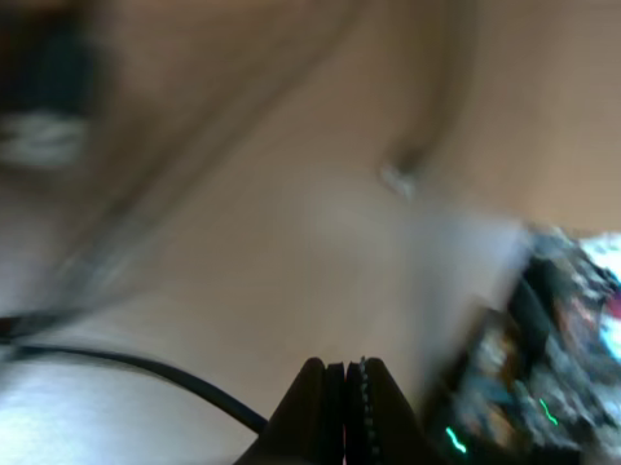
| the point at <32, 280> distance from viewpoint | 11 cm |
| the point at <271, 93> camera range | 17 cm |
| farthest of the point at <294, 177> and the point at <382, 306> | The point at <382, 306> |
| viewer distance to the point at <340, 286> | 24 cm |
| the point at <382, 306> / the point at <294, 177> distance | 14 cm |
